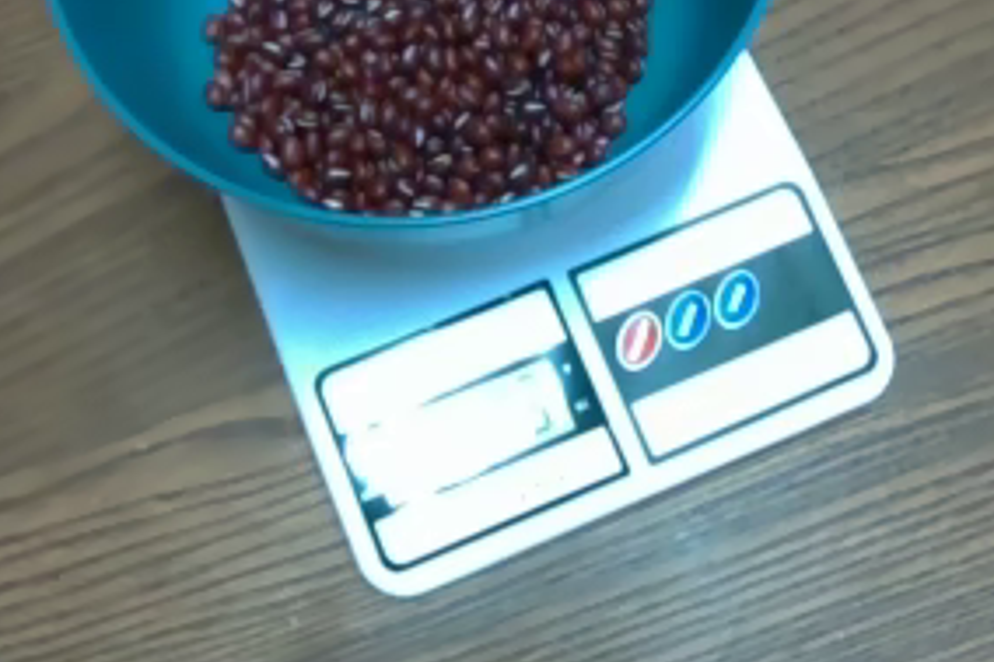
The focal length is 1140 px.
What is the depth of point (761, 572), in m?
0.302
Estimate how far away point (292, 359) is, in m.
0.302
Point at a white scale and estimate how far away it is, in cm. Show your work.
Pixel: (533, 369)
Opposite edges: (297, 407), (831, 214)
Span in pixels = √((831 - 297)² + (407 - 214)²) = 568 px
Actual span ≈ 15.2 cm
Distance = focal length × actual span / span in pixels = 1140 × 15.2 / 568 = 30.5 cm
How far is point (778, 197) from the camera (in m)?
0.310
